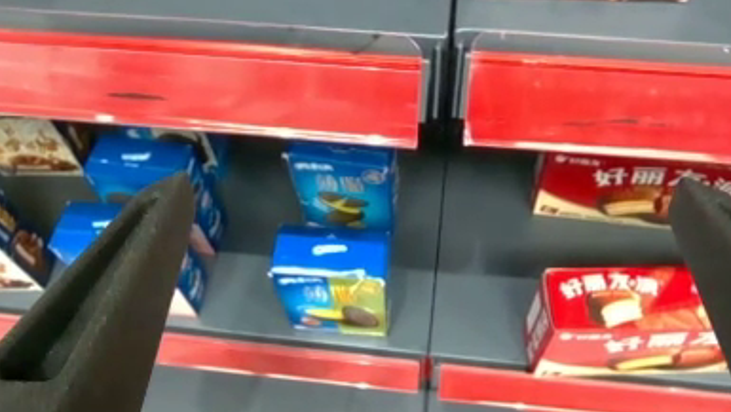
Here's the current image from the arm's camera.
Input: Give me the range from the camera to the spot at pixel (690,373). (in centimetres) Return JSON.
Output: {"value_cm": 57.2}
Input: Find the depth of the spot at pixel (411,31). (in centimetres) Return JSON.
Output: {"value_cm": 26.2}
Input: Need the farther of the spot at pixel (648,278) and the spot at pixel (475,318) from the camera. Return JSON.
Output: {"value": "spot at pixel (475,318)"}
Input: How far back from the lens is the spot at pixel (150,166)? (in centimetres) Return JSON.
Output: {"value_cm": 58.0}
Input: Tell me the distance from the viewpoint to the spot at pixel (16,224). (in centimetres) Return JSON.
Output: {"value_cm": 60.8}
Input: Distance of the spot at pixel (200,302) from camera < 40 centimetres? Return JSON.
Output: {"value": false}
